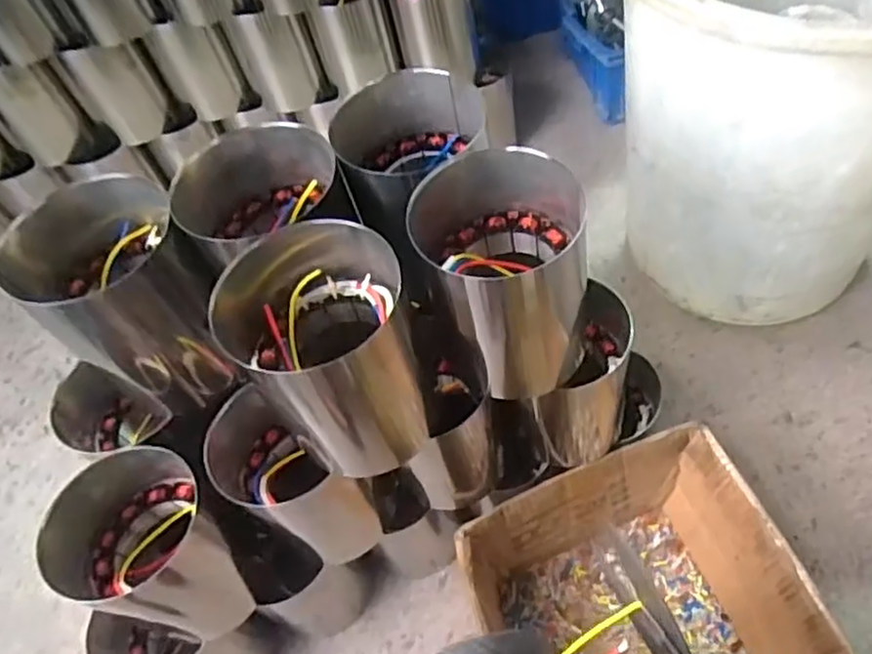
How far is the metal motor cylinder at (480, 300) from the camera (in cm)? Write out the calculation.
Edge pixels: (495, 148), (495, 399)
Real span ≈ 19.9 cm
Apparent span = 399 − 148 = 251 px
Focal length ≈ 690 px
Distance = focal length × real span / apparent span = 690 × 19.9 / 251 = 54.7 cm
